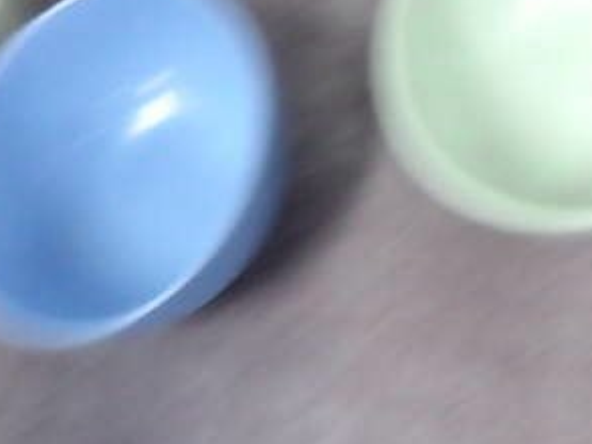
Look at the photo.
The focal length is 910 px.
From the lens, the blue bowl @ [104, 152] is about 41.9 cm away.
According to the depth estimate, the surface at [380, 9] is 38.8 cm from the camera.
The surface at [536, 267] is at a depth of 32.0 cm.
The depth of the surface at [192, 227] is 39.3 cm.
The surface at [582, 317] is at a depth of 30.6 cm.
